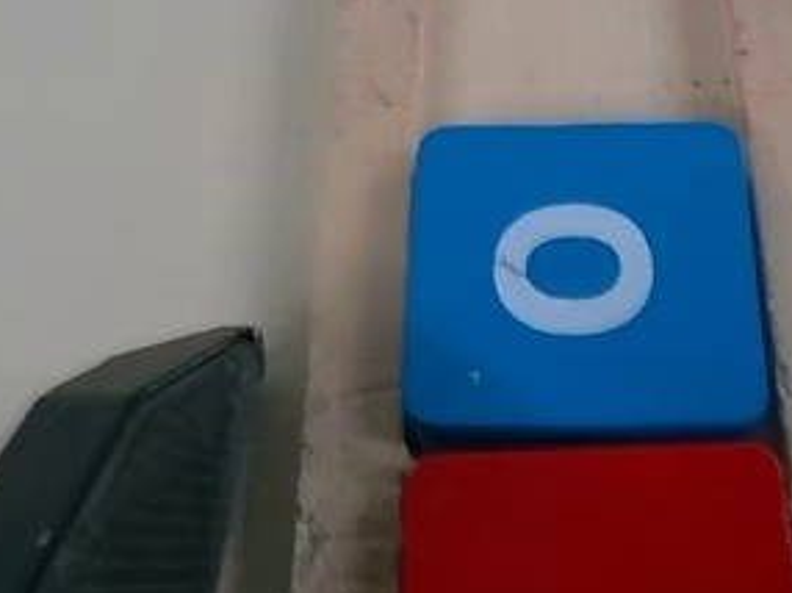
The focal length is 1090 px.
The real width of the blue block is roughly 31 mm.
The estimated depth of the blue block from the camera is 96 mm.
